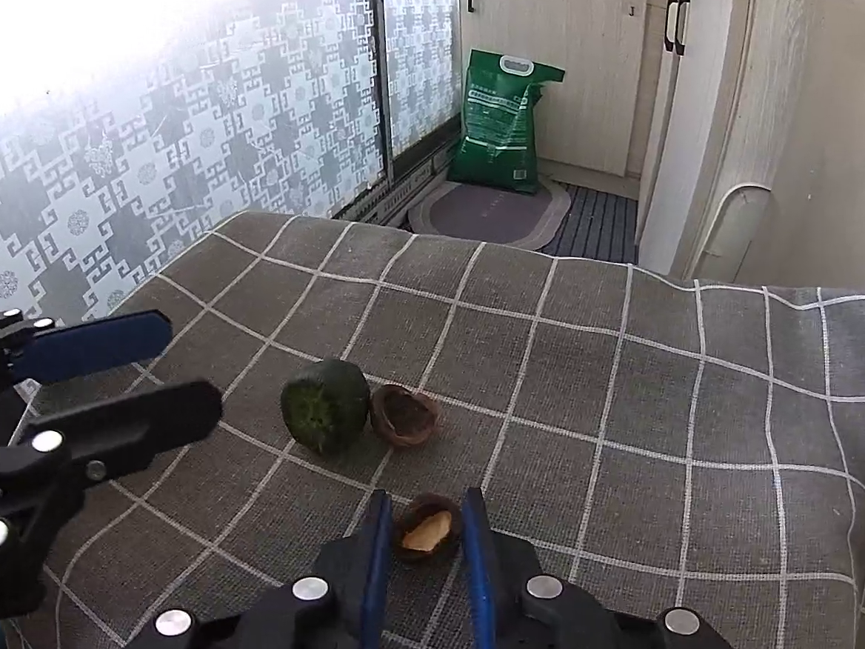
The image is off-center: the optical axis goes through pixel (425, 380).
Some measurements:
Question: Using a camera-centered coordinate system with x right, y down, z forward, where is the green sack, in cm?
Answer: (19.6, -65.2, 116.0)

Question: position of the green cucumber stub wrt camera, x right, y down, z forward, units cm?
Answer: (-3.0, 0.5, 12.9)

